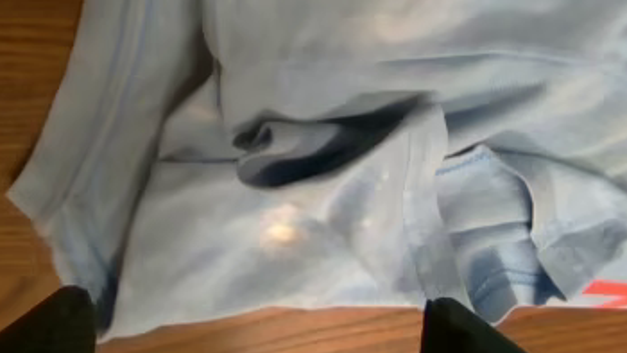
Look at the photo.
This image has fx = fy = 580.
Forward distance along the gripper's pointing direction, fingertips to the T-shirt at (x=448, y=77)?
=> 12.4 centimetres from the fingertips.
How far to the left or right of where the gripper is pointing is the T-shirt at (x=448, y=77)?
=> I'd say 6.8 centimetres to the right.
